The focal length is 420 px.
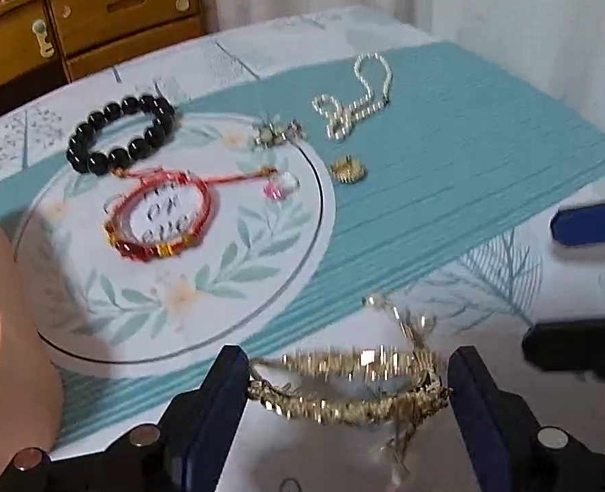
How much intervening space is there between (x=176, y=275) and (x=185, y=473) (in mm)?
136

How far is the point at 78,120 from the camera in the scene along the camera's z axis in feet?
1.037

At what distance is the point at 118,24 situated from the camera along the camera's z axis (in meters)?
0.770

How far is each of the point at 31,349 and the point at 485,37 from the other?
437mm

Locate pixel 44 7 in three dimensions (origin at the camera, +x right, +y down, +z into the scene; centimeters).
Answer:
(-55.3, -49.2, 65.0)

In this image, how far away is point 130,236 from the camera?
0.716 feet

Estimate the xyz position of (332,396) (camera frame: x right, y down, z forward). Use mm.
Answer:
(10, 53, 141)

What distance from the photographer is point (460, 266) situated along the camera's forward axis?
0.634ft

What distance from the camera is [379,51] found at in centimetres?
37.0

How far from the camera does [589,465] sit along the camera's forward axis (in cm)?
5.8

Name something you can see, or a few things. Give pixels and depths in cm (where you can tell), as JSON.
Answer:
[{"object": "ring", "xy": [281, 187]}, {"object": "pearl necklace", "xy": [355, 110]}, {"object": "gold hair comb", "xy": [355, 388], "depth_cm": 14.1}, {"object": "flower brooch", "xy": [278, 133], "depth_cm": 26.6}, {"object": "black bead bracelet", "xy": [121, 139]}, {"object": "red bracelet", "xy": [159, 224]}]

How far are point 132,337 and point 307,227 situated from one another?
0.102 meters

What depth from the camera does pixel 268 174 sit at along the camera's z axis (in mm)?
245

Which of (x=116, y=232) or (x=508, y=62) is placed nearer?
(x=116, y=232)

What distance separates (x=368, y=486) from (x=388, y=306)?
79 mm

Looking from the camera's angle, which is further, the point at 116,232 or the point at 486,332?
the point at 116,232

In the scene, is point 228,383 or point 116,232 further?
point 116,232

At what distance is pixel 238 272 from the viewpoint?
0.198m
